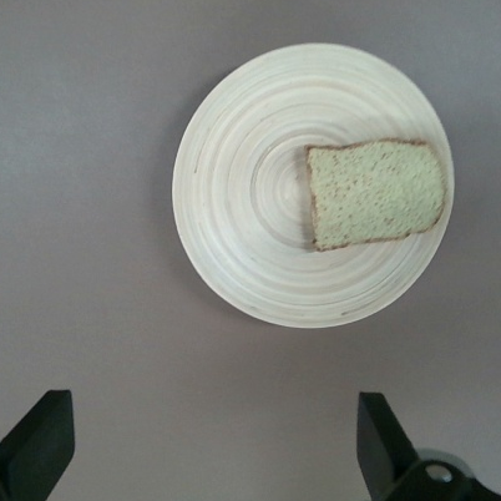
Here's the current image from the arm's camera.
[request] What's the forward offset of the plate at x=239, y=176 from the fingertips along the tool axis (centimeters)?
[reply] About 37.2 cm, forward only.
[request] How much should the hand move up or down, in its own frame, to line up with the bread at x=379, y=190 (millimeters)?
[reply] The TCP, moving up or down in the end effector's frame to center on the bread at x=379, y=190, needs to go 83 mm up.
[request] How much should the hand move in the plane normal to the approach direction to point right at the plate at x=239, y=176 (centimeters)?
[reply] Move 0.3 cm to the right and 9.7 cm up.
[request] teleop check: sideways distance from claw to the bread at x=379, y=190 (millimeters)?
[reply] Best guess: 154 mm to the right.
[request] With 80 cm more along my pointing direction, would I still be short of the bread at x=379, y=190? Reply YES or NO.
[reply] NO.
